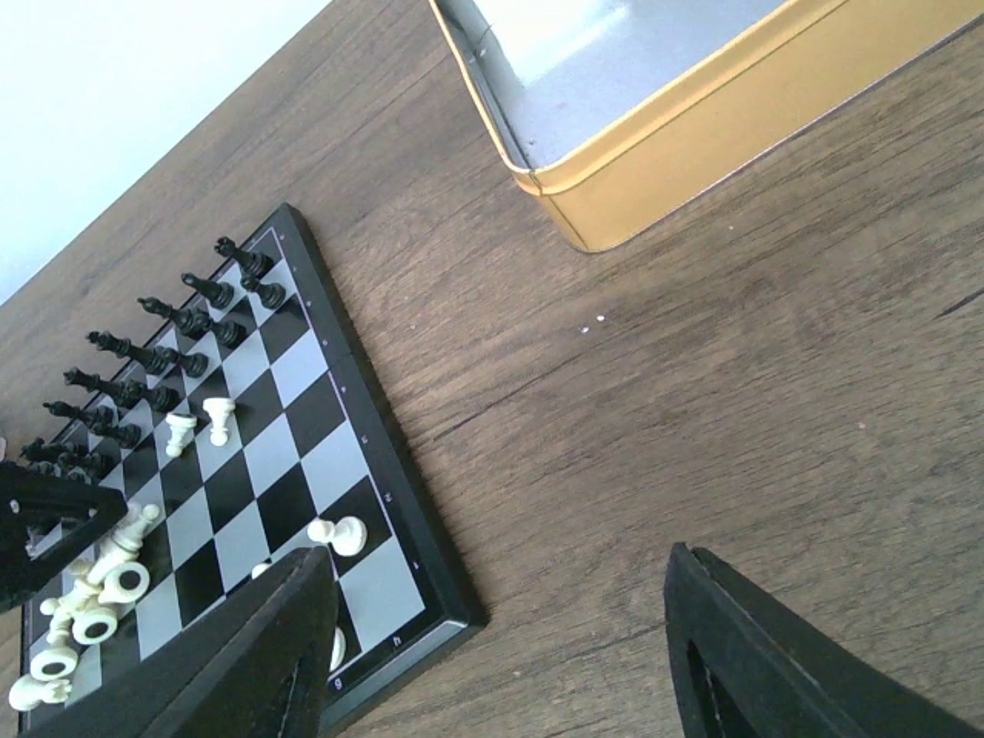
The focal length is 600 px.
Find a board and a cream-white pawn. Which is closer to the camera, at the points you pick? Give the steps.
Board: pixel (315, 449), depth ~ 28.3 cm
Cream-white pawn: pixel (346, 534), depth ~ 24.4 cm
Depths: 24.4 < 28.3
Answer: cream-white pawn
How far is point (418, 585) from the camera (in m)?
0.229
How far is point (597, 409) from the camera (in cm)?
23.4
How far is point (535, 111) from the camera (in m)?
0.310
